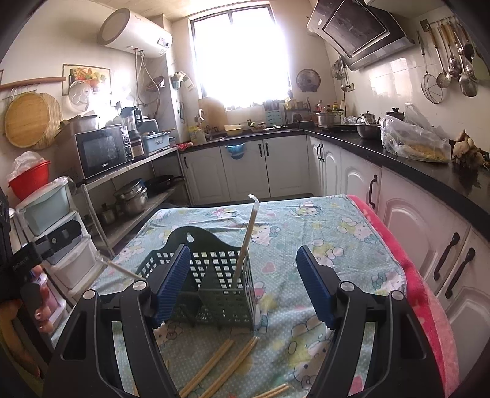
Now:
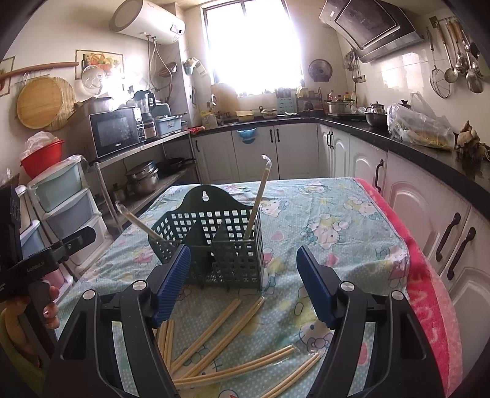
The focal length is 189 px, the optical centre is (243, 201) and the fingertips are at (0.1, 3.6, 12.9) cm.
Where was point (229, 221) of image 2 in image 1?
[217, 261]
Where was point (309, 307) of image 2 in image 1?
[303, 345]
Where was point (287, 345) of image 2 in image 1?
[281, 383]
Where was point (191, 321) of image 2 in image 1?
[185, 360]
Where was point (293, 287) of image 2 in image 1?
[286, 326]
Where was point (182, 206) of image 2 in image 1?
[167, 246]
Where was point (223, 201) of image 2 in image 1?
[208, 242]
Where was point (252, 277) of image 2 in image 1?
[243, 318]
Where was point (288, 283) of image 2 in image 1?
[281, 321]
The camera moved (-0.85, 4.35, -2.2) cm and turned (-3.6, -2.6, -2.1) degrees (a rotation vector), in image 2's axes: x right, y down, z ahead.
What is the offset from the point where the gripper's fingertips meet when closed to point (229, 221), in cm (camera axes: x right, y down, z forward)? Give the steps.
In image 1: (217, 261)
Lens distortion: too large to triangulate
Depth ~ 32.1 cm
Right of the camera = (x - centre x) * depth / focal length = (229 - 243) * 32.1 / 189 = -2.4 cm
Down from the camera = (y - centre y) * depth / focal length = (221 - 201) * 32.1 / 189 = 3.4 cm
From the fingertips = (right, down, depth) - fingertips = (-2.4, 3.4, 32.1) - (0.1, 3.6, 12.9) = (-2.5, -0.2, 19.2) cm
Between the fingers? no
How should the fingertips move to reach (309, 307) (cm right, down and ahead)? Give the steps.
In image 1: (303, 345)
Lens distortion: too large to triangulate
Depth ~ 23.4 cm
Right of the camera ~ 9.8 cm
Down from the camera ~ 15.7 cm
From the fingertips = (right, down, depth) - fingertips = (9.8, 15.7, 23.4) - (0.1, 3.6, 12.9) = (9.7, 12.1, 10.5) cm
Between the fingers? no
